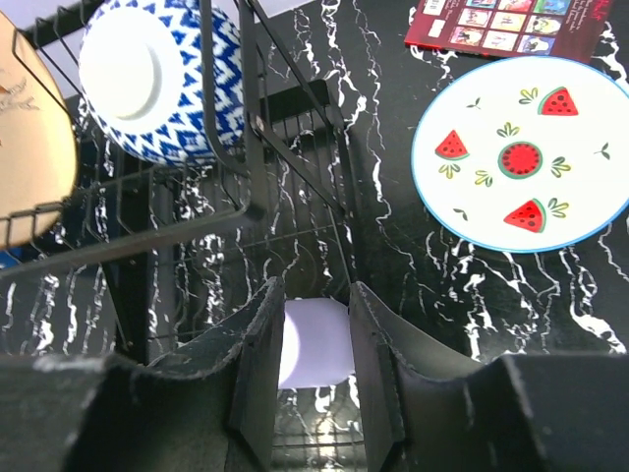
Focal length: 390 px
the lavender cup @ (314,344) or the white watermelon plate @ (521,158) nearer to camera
The lavender cup.

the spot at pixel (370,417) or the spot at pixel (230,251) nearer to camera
The spot at pixel (370,417).

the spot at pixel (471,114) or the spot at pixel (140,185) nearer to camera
The spot at pixel (471,114).

